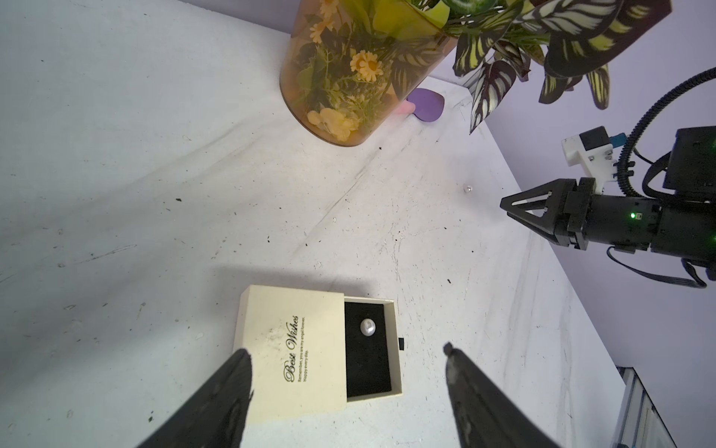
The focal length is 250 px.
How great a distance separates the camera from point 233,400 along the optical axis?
81 mm

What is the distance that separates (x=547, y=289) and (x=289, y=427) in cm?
52.1

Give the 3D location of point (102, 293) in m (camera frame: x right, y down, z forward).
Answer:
(-0.167, 0.045, 0.168)

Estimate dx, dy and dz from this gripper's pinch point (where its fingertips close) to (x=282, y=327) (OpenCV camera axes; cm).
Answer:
(-5.1, 2.3, 8.8)

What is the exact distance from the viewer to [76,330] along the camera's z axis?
0.156 metres

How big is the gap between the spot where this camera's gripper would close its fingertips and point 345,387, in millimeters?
118

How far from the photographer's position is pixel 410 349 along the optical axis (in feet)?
0.910

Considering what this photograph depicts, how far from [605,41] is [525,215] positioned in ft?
0.844

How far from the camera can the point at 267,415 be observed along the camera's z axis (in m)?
0.160

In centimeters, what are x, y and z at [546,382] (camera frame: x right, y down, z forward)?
(29.4, 22.8, 37.7)

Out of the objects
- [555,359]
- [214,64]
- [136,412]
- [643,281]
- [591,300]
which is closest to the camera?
[136,412]

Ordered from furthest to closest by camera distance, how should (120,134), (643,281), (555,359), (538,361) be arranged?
(643,281) → (555,359) → (538,361) → (120,134)

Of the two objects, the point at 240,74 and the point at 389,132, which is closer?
the point at 240,74

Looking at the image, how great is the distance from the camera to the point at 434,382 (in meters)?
0.277

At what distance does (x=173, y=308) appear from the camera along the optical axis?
185 millimetres

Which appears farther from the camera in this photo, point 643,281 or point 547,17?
point 643,281

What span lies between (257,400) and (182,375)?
0.059 meters

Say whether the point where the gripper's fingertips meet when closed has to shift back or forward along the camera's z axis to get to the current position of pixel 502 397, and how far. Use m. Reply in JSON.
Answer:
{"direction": "back", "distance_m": 0.026}

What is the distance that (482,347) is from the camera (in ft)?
1.102

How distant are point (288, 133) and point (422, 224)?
0.709 ft

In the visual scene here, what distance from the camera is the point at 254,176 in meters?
0.257

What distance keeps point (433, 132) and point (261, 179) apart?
0.360 metres

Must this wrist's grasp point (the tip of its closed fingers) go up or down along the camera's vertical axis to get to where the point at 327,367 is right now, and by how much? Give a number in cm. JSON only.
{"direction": "down", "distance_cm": 5.3}

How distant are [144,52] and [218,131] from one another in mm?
98

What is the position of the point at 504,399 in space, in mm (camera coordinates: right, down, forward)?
(42, 46, 69)

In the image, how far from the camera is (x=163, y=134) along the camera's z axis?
0.226m

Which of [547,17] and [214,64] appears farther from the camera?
[214,64]
